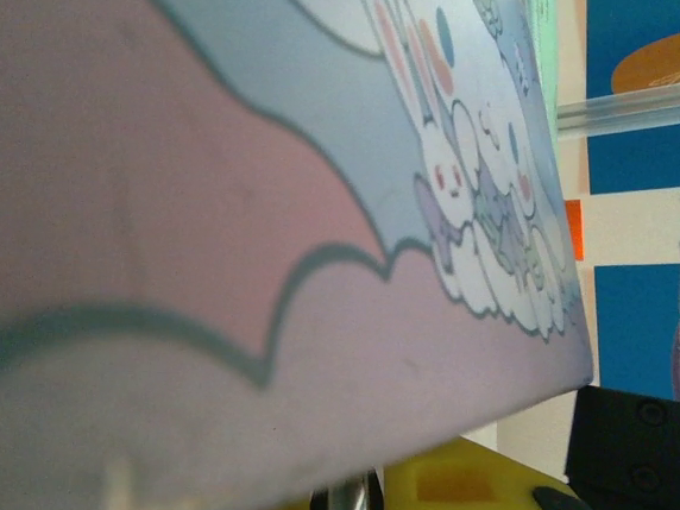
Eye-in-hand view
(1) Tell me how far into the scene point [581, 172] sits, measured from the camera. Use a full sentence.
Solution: Point [581, 172] has a depth from the camera of 71.4cm.
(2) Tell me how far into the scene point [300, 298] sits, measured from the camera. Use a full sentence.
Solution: Point [300, 298] has a depth from the camera of 5.1cm.
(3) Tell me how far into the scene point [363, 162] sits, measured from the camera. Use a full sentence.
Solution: Point [363, 162] has a depth from the camera of 6.2cm.
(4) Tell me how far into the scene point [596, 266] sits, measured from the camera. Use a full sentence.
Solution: Point [596, 266] has a depth from the camera of 66.9cm.
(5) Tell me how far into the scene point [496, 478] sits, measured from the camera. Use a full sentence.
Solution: Point [496, 478] has a depth from the camera of 6.6cm.
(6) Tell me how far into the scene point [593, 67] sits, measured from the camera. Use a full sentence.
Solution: Point [593, 67] has a depth from the camera of 64.1cm.
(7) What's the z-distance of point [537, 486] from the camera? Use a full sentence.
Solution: Along the camera's viewing axis, point [537, 486] is 6.3cm out.
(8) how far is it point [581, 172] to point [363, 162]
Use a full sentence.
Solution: Between point [581, 172] and point [363, 162], the distance is 75.6cm.
